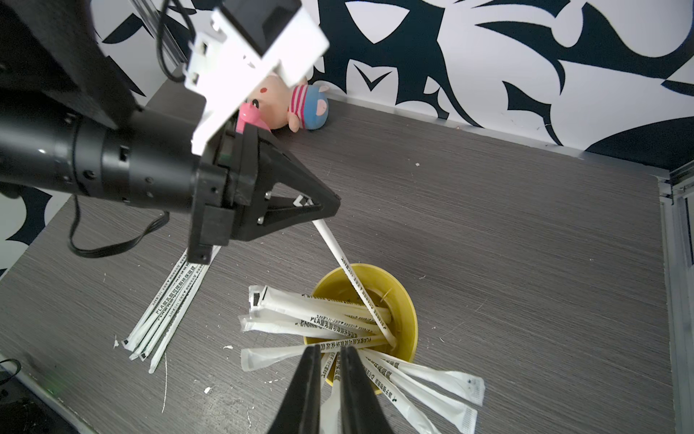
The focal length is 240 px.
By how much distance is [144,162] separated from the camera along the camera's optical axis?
0.460 ft

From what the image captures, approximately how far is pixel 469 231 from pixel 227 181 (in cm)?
40.9

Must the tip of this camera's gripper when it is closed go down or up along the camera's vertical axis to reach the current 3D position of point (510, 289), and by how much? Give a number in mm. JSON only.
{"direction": "down", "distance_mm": 52}

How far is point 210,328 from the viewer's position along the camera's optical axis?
16.19 inches

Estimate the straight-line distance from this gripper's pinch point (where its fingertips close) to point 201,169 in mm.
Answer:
111

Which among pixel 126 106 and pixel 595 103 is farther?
pixel 595 103

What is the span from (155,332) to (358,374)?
480mm

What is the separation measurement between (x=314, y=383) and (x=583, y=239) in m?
0.519

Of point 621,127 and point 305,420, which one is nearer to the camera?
point 305,420

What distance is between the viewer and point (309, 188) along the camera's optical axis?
7.10 inches

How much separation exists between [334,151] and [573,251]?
445 millimetres

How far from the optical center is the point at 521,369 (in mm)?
338

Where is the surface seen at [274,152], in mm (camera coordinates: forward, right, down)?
(168, -41, -43)

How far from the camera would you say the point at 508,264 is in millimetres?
392

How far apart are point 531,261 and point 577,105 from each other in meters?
0.258

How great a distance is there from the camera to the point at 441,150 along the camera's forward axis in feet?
1.607

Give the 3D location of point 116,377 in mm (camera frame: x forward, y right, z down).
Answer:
(400, -359, 245)

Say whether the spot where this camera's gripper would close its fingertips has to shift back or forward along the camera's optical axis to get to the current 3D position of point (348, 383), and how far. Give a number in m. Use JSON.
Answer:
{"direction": "back", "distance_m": 0.020}

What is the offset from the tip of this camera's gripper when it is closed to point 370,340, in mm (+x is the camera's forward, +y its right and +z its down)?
(156, 37, 67)

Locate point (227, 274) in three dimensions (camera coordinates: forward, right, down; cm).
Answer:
(44.3, -19.3, 9.5)

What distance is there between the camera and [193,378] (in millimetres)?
385

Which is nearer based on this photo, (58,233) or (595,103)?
(595,103)

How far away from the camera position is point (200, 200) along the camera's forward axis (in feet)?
0.454

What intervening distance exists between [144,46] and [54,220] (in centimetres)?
45.3

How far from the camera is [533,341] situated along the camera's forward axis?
0.349 metres

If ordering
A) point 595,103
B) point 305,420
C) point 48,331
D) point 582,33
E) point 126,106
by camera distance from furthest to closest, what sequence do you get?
point 48,331 → point 595,103 → point 582,33 → point 126,106 → point 305,420

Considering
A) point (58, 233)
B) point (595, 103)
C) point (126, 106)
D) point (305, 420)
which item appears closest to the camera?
point (305, 420)
